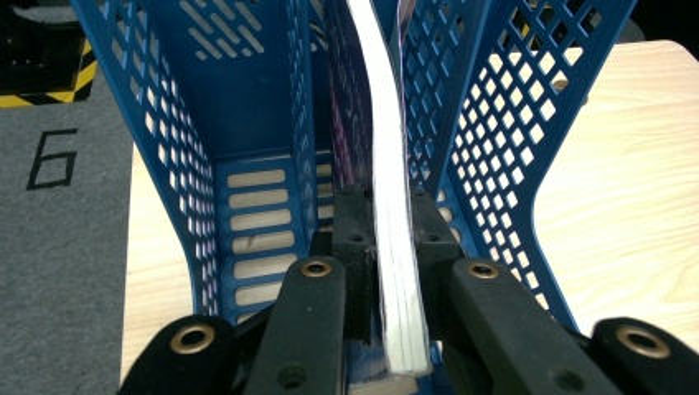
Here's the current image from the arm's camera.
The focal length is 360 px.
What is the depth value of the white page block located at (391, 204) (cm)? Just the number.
8.5
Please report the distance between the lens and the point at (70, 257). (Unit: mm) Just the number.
907
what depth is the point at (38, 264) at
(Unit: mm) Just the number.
893
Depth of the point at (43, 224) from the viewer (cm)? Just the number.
94.1
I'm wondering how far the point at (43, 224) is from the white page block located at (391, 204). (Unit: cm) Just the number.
118.7
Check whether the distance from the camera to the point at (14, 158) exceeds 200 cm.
No.
